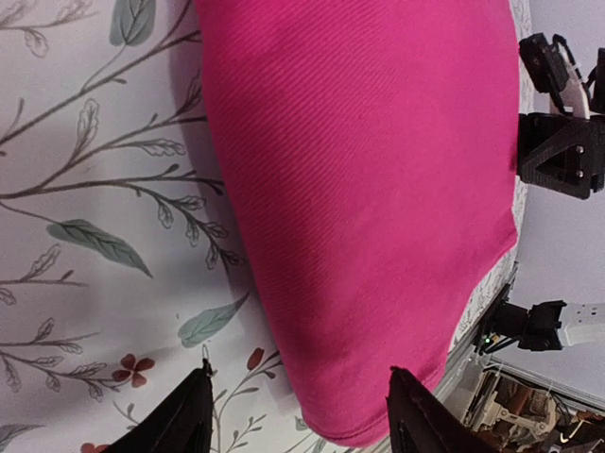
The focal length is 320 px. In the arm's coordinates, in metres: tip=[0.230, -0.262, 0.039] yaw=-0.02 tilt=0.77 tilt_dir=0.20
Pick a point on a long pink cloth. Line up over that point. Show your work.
Long pink cloth: at (362, 115)
Where the gripper would land: (234, 333)
Error right in the picture ≈ 0.023 m
Error up in the picture ≈ 0.080 m
Picture right, in the arm's axes = (cos(yaw), sin(yaw)) = (cos(-0.02), sin(-0.02)) = (1.000, -0.020)
Picture up, in the arm's axes = (-sin(yaw), cos(yaw)) = (0.020, 1.000)
Move = error right × picture right + error up × picture up = 0.023 × (1.000, -0.020) + 0.080 × (0.020, 1.000) = (0.025, 0.080) m
New position = tip + move = (0.230, -0.262) + (0.025, 0.080) = (0.255, -0.182) m
Distance to move = √(0.025² + 0.080²) = 0.084 m
Lined up before the move (within 0.02 m)? 0.084 ≥ 0.02, so no
